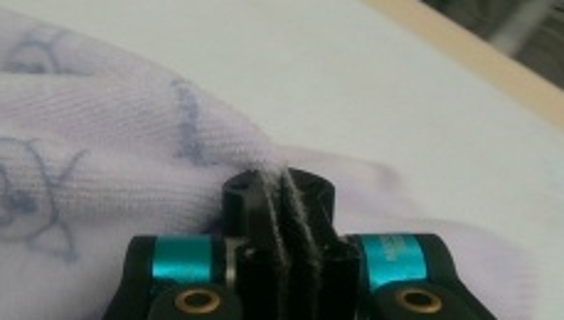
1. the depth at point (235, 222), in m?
0.108 metres
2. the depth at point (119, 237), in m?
0.126 metres
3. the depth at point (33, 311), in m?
0.122 metres
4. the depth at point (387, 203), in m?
0.240 metres
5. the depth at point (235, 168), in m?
0.130 metres
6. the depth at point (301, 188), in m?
0.107 metres
